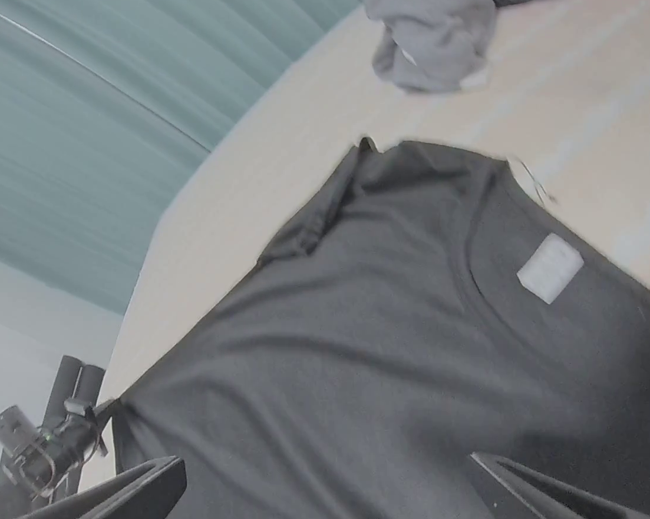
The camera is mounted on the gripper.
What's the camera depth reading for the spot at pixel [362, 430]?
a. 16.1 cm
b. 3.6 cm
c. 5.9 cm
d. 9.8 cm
a
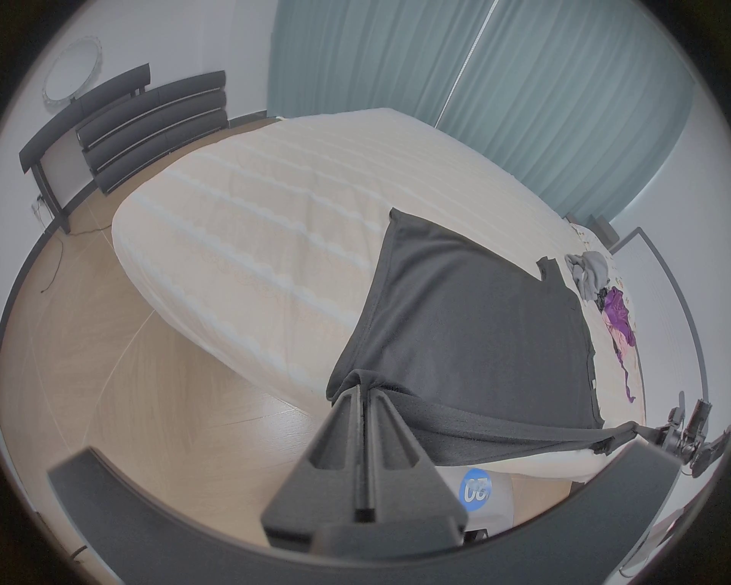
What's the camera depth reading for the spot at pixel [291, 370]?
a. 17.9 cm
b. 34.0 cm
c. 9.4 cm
a
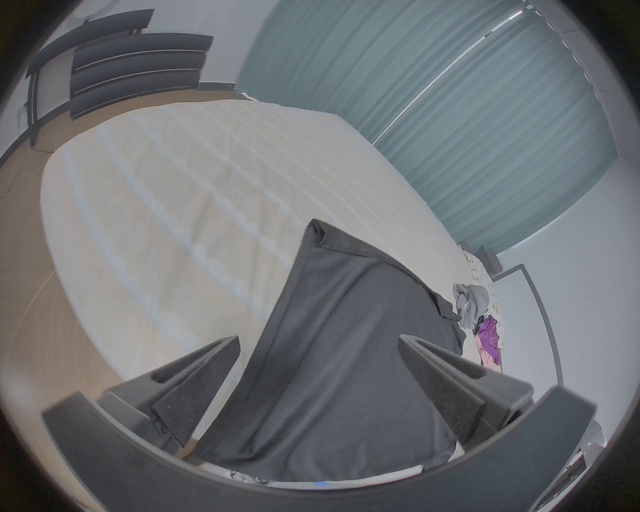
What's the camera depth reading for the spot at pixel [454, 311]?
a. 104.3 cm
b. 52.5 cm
b
